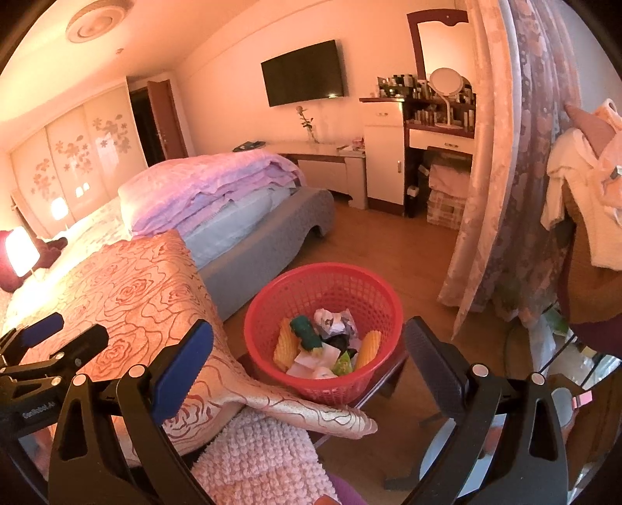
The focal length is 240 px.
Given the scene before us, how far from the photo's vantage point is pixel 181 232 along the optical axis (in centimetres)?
86.7

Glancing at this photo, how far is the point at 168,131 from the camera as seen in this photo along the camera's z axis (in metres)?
3.210

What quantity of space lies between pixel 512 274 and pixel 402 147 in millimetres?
959

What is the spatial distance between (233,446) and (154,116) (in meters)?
4.253

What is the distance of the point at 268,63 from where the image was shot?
5.803ft

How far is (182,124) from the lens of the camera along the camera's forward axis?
11.702ft

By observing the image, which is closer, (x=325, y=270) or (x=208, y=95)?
(x=325, y=270)

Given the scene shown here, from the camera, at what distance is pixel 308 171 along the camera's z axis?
183.6 centimetres

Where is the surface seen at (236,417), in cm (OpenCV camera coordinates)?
(-8.5, 18.7, 22.3)

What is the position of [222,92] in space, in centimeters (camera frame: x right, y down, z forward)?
(-116.4, -221.4, 252.9)

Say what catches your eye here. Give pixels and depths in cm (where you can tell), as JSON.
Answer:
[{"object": "pink knitted mat", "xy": [264, 458], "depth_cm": 18.1}, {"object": "curtain", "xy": [505, 194], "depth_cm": 41.3}, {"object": "red mesh basket", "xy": [323, 280]}]

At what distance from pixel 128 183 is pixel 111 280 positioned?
197.7 centimetres

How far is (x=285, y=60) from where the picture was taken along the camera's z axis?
5.441 ft

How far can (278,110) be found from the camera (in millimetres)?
2185

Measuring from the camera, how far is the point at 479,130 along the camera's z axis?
0.458m

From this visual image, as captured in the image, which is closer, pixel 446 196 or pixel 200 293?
pixel 200 293

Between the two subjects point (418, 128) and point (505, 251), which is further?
point (418, 128)
